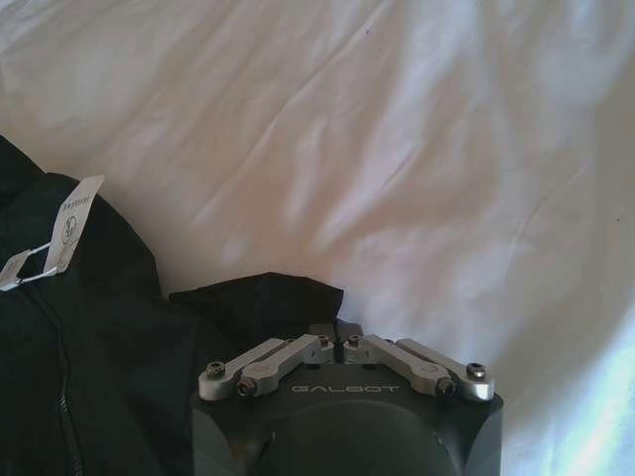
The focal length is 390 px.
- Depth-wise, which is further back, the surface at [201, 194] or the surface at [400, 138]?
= surface at [201, 194]
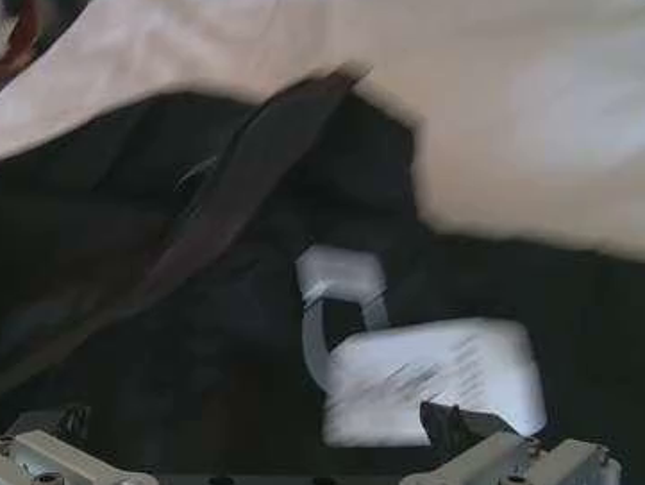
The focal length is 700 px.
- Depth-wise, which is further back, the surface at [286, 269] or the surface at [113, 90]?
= surface at [113, 90]
